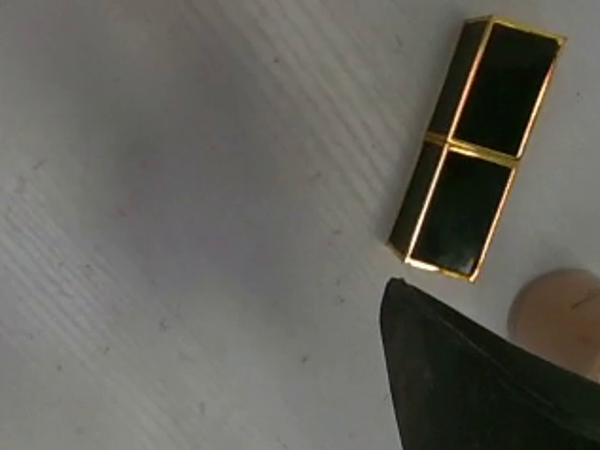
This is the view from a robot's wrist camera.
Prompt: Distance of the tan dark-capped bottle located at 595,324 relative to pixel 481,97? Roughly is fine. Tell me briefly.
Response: The distance separating pixel 481,97 and the tan dark-capped bottle located at 595,324 is roughly 3 inches.

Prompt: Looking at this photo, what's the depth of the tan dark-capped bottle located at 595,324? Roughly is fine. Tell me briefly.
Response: The tan dark-capped bottle located at 595,324 appears at a camera distance of 8 inches.

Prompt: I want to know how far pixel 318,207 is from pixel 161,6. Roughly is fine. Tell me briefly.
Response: The real-world distance between pixel 318,207 and pixel 161,6 is approximately 3 inches.

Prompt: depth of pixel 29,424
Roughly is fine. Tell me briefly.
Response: From the viewpoint of this photo, pixel 29,424 is 10 inches away.

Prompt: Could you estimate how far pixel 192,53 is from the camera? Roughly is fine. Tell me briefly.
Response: Pixel 192,53 appears at a camera distance of 9 inches.

